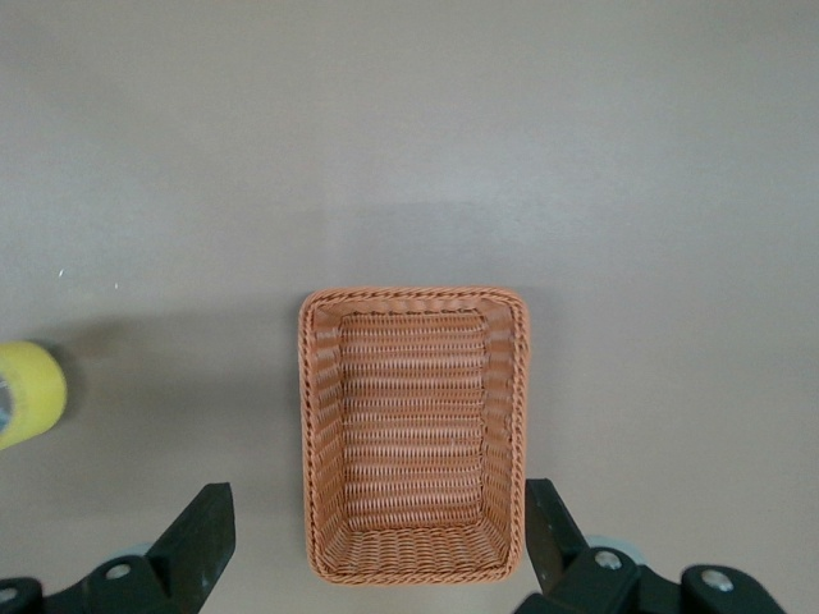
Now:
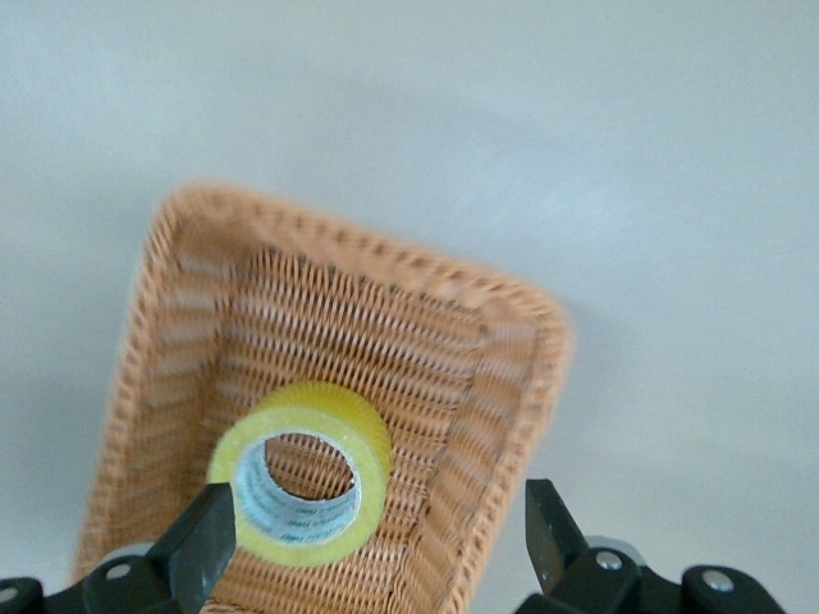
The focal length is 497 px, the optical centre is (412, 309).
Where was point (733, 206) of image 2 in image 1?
[589, 210]
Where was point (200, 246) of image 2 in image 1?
[321, 324]
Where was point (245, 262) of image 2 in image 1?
[342, 324]
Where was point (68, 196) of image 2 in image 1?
[234, 322]
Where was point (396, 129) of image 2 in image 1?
[400, 229]
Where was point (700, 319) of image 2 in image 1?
[595, 273]
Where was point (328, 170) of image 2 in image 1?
[371, 262]
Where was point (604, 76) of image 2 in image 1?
[498, 167]
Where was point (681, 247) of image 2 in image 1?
[570, 239]
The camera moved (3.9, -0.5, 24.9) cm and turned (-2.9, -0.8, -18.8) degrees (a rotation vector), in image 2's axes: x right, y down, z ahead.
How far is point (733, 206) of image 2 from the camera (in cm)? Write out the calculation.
Match in image 1: (589, 210)
Lens distortion: small
Corrected for the turn = (589, 210) rotated by (2.9, 0.8, 18.8) degrees = (625, 248)
Parallax in x = 625 - 733 = -108 px
Pixels from centre = 625 - 412 = 213 px
Depth = (focal length × move right - pixels from centre × move ahead) / parallax = (497 × 3.9 - 213 × 24.9) / (-108) = (1938.3 - 5303.7) / (-108) = -3365.4 / (-108) = 31.2 cm
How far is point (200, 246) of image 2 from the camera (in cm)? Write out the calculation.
Match in image 1: (321, 324)
Lens distortion: small
Corrected for the turn = (321, 324) rotated by (2.9, 0.8, 18.8) degrees = (332, 270)
Parallax in x = 332 - 200 = 132 px
Pixels from centre = 332 - 412 = -80 px
Depth = (focal length × move right - pixels from centre × move ahead) / parallax = (497 × 3.9 - (-80) × 24.9) / 132 = (1938.3 - (-1992)) / 132 = 3930.3 / 132 = 29.8 cm
